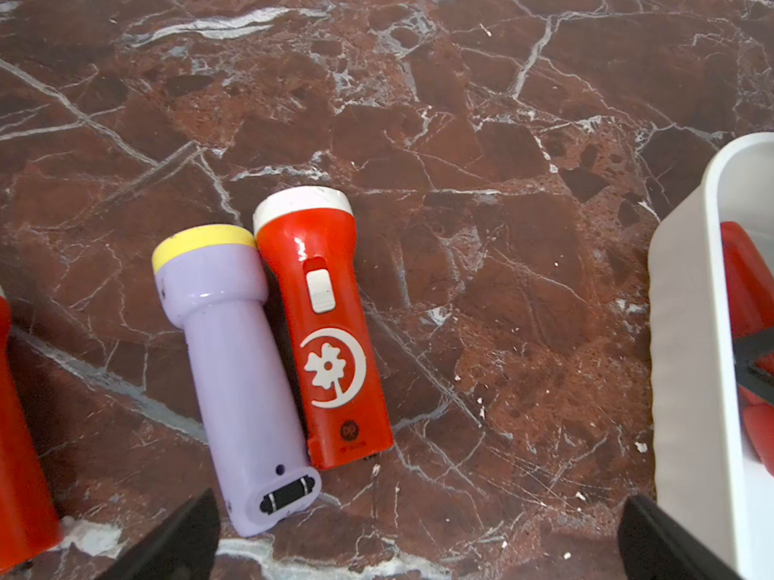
Question: The plain red cylindrical flashlight @ [305, 229] — how much sideways and how much up or down to line up?
Answer: 5.0 centimetres left; 2.3 centimetres up

Question: how much further forward from the jaw tips to the plain red cylindrical flashlight @ [305, 229]
Answer: 11.5 centimetres

Question: I'd like to know the vertical offset, gripper frame, from my fingers' line to the lavender flashlight @ [211, 281].
Answer: 0.9 centimetres up

Question: In gripper-forward terms, how far away is the lavender flashlight @ [211, 281] from the tips?
Answer: 9.7 centimetres

Question: How far should you strafe to line up with the lavender flashlight @ [211, 281]?
Answer: 8.7 centimetres left

